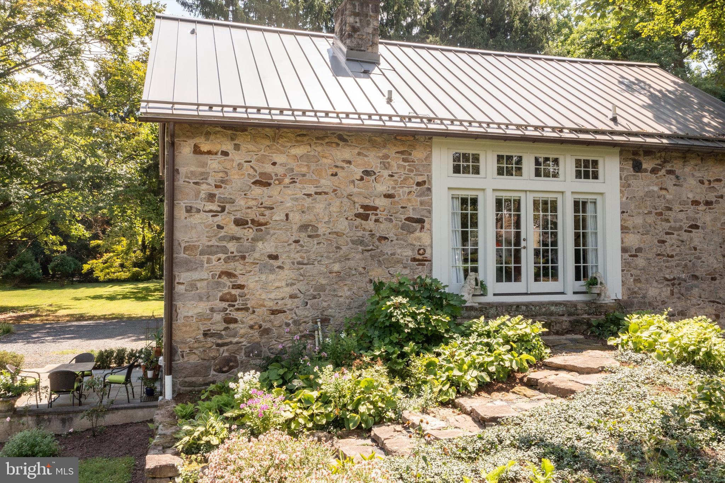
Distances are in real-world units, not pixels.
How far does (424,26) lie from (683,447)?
21.9 metres

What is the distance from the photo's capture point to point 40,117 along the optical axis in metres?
14.3

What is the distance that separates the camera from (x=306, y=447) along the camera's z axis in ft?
12.6

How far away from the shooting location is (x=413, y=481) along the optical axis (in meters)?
3.23

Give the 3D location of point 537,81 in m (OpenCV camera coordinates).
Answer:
(3.46, -3.16, 9.30)

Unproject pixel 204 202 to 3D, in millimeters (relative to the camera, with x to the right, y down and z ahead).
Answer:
(-2077, -515, 6168)

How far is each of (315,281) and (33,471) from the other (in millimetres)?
3783

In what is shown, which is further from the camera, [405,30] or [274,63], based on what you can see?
[405,30]

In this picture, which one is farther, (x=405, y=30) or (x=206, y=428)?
(x=405, y=30)

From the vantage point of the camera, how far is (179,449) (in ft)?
14.7

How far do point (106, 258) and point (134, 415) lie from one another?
19.4 metres

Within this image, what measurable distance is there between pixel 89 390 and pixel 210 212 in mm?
4069

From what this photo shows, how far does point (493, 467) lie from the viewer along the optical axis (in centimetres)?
331

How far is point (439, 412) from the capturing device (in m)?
4.56

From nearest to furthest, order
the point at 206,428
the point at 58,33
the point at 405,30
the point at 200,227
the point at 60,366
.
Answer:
1. the point at 206,428
2. the point at 200,227
3. the point at 60,366
4. the point at 58,33
5. the point at 405,30

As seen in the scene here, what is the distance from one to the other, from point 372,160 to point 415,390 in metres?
3.34

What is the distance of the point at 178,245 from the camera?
607 cm

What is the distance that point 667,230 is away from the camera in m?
8.01

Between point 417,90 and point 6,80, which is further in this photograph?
point 6,80

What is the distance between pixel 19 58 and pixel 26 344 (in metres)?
8.82

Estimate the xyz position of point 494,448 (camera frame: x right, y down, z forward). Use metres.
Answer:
(1.02, 1.59, 3.63)

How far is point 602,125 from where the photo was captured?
7754 millimetres

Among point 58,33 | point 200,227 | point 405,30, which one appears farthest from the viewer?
point 405,30
